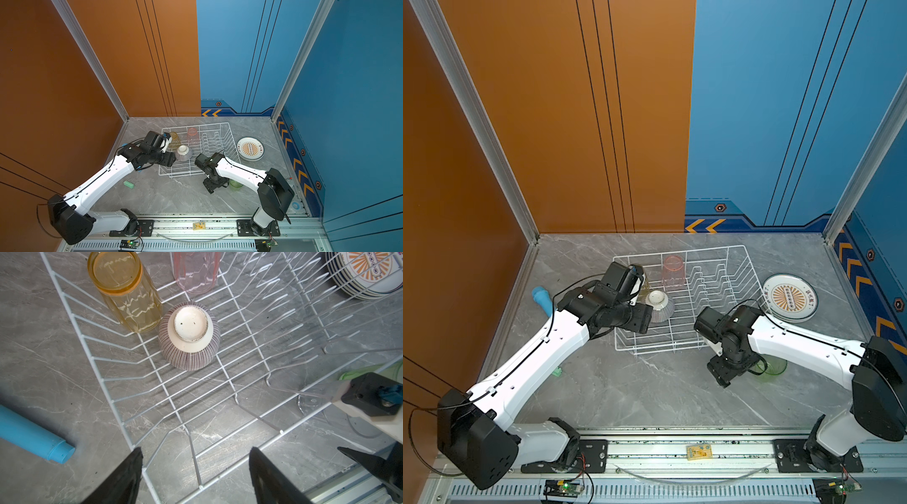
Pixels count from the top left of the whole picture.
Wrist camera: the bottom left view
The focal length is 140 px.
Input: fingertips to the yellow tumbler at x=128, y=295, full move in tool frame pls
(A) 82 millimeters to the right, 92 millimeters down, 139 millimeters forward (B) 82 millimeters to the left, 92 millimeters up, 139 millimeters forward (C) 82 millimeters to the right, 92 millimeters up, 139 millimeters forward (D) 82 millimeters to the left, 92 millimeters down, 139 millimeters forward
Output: B
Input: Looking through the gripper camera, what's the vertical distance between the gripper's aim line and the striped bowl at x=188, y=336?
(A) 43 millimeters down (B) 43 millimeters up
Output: B
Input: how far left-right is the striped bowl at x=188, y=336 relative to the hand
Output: 9 millimeters to the left.
